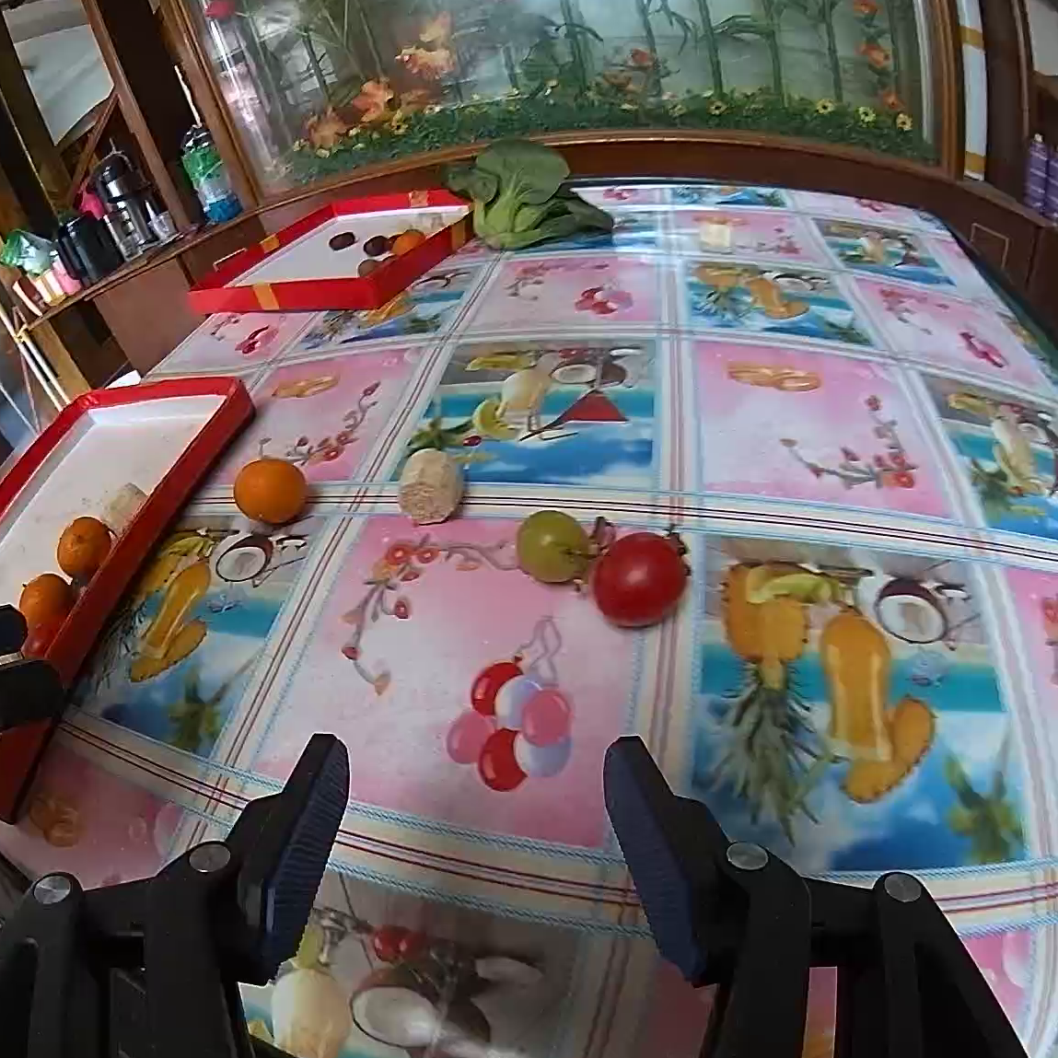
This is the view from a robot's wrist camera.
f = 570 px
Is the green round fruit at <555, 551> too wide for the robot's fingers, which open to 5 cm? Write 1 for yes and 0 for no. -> 0
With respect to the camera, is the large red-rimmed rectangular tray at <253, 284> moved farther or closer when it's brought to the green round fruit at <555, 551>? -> closer
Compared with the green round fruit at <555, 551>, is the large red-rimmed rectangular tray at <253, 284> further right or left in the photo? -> left
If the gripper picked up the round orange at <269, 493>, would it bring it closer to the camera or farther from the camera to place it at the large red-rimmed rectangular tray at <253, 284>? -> farther
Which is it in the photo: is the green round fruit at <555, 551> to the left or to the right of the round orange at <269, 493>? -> right
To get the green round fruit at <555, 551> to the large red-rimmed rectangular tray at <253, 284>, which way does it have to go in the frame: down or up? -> up
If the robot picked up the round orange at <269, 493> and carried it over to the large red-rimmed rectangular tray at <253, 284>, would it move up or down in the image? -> up
